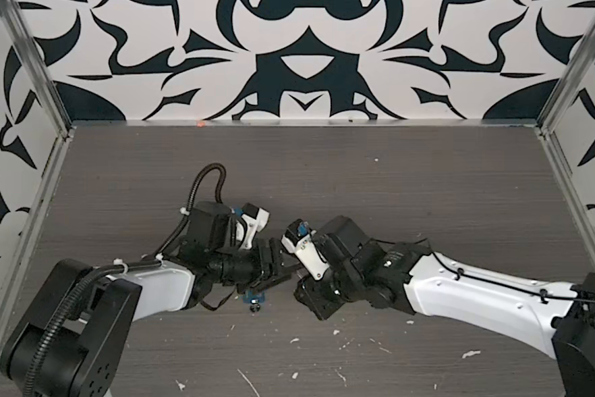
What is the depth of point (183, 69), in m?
1.165
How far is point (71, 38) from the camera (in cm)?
110.3
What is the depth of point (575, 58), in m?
1.138
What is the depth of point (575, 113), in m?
1.198
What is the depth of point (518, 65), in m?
1.153
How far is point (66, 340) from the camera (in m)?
0.489
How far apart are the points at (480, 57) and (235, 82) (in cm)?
56.1
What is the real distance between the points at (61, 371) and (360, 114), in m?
0.965
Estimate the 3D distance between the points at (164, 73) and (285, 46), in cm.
28.5
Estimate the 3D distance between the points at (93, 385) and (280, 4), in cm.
80.3
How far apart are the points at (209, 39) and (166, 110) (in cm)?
23.1
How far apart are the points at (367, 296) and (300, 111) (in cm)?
69.2
